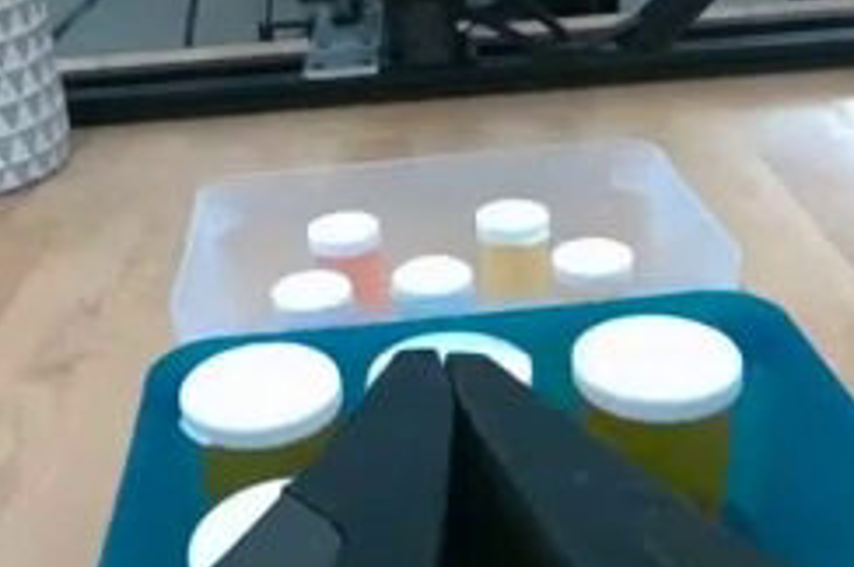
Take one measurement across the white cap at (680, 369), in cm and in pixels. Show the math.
True size ≈ 4.2 cm
Opposite edges: (575, 369), (740, 369)
Size in pixels = 740 - 575 = 165 px
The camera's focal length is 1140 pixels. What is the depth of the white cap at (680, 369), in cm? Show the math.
Distance = focal length × true size / size in pixels = 1140 × 4.2 / 165 = 29.0 cm
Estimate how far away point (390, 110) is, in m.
0.73
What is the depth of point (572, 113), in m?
0.69
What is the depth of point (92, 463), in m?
0.40
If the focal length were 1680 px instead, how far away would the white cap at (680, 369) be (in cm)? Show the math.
Distance = focal length × true size / size in pixels = 1680 × 4.2 / 165 = 42.8 cm
